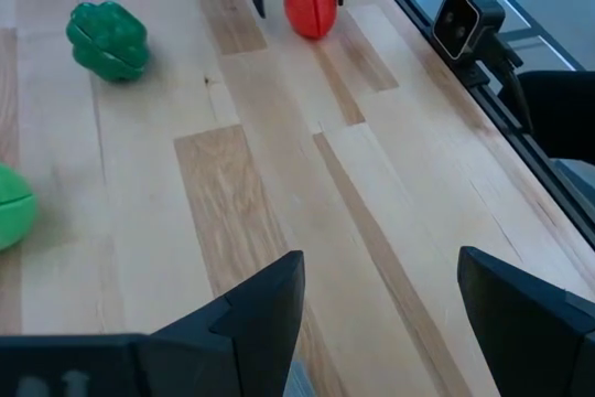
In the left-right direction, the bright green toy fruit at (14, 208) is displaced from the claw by 18 centimetres left.
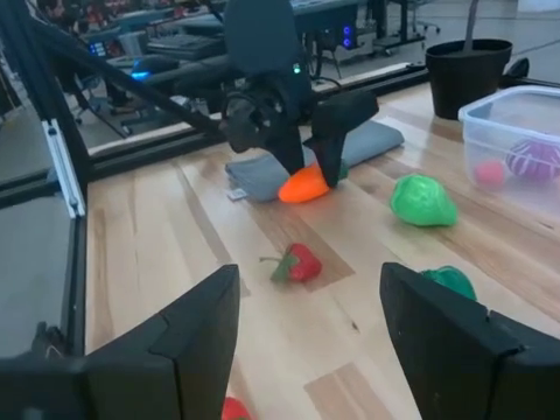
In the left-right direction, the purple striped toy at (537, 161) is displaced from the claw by 22 centimetres right.
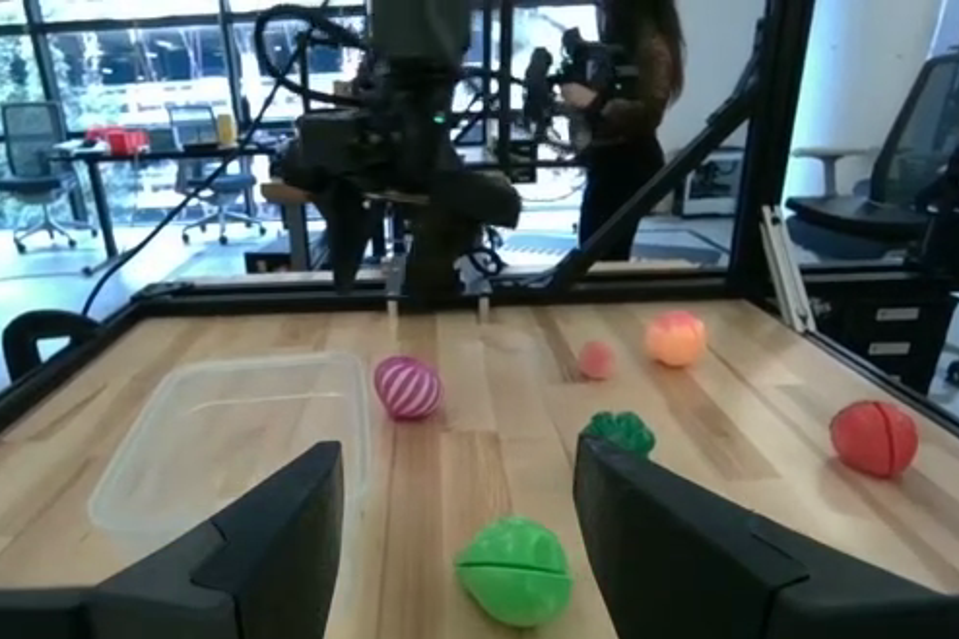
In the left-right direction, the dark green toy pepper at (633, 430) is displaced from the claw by 14 centimetres right.
